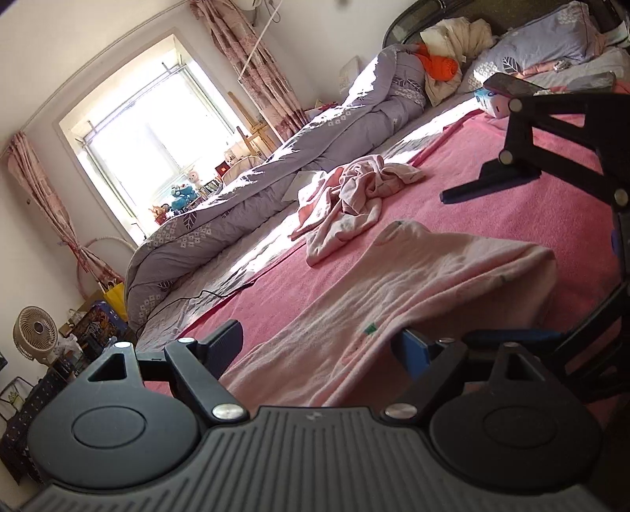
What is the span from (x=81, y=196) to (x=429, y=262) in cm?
290.2

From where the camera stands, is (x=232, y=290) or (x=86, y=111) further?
(x=86, y=111)

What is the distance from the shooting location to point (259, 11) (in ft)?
6.808

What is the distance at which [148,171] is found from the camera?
9.232 ft

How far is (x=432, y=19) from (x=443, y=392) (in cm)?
170.9

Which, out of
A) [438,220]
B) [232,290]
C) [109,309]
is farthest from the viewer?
[109,309]

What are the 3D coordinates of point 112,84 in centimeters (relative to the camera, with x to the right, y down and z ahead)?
(-206.0, -173.7, 205.1)

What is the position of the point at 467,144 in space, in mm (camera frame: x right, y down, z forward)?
(307, -228, 511)

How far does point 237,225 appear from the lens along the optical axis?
1073 millimetres

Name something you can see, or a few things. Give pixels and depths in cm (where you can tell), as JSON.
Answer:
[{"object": "fan", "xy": [35, 330]}, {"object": "rolled lavender duvet", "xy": [236, 220], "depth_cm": 107.2}, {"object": "pale pink garment", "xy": [397, 283], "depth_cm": 22.2}, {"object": "pink bed cover", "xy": [492, 220], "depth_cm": 24.4}, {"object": "window", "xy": [157, 129]}]

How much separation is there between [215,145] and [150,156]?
767mm

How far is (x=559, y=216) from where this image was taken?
18.2cm

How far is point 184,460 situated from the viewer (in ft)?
0.139

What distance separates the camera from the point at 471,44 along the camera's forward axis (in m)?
0.935

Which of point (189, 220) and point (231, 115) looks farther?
point (231, 115)

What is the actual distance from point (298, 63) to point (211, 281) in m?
2.497

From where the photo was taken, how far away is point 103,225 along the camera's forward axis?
7.008 feet

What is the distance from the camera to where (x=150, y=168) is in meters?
2.815
